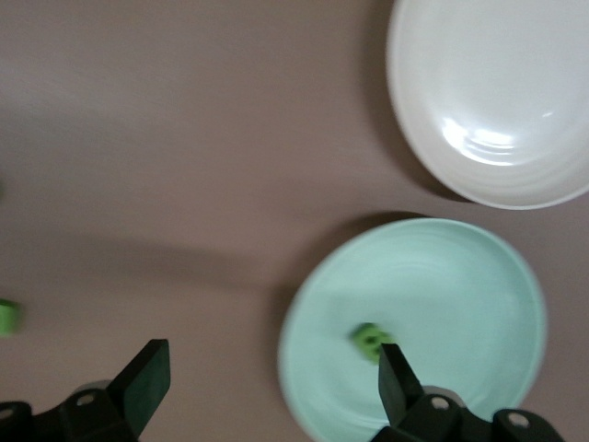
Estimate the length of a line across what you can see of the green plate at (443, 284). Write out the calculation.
Physical span ~ 20.4 cm
Edges: (279, 349), (542, 303)
Span in pixels = sqrt((542 - 279)**2 + (349 - 303)**2) = 267 px
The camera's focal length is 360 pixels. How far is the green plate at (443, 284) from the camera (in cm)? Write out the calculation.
Depth = focal length * physical span / span in pixels = 360 * 20.4 / 267 = 27.5 cm
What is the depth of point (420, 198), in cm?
25.8
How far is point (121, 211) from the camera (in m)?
0.234
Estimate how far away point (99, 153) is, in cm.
22.6
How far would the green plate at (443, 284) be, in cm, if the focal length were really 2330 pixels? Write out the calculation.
Depth = focal length * physical span / span in pixels = 2330 * 20.4 / 267 = 178.0 cm
